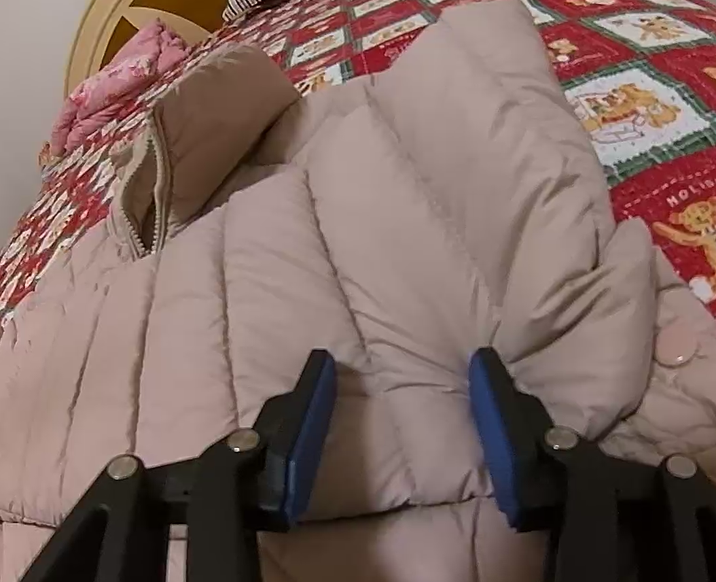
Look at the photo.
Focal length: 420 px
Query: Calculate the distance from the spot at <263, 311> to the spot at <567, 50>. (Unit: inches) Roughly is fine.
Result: 9in
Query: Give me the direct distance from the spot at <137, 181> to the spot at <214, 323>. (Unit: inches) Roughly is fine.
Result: 6in
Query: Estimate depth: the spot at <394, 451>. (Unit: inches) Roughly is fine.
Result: 4in
